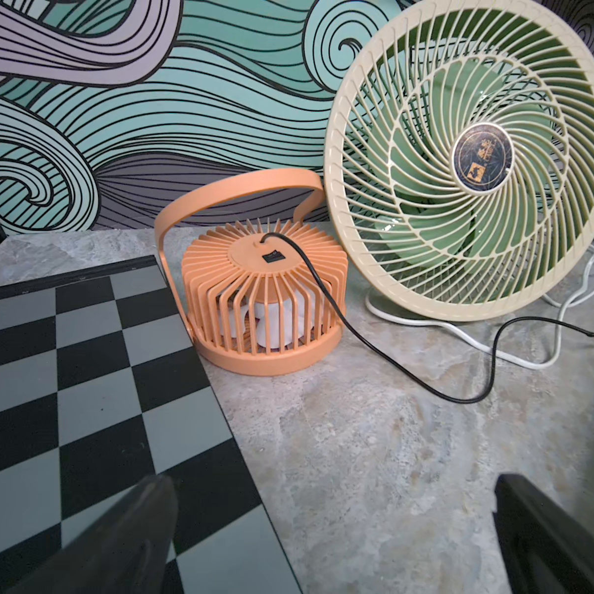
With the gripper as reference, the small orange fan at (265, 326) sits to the left.
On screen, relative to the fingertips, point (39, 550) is lower.
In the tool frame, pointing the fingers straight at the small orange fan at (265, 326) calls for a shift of 2 inches left and 1 inch down.
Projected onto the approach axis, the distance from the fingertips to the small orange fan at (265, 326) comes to 5 inches.
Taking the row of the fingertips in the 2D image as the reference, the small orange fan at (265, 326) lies above it.
